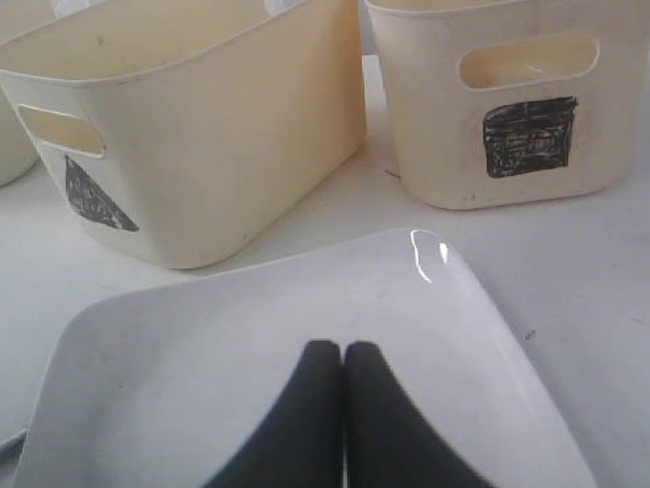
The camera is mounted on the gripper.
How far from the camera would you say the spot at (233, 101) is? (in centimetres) 39.8 cm
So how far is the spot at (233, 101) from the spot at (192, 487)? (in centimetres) 21.9 cm
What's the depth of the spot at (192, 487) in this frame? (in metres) 0.314 m
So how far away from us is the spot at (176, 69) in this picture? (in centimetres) 36.0 cm
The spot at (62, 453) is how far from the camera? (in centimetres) 33.9 cm
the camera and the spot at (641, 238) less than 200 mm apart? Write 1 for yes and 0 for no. 0
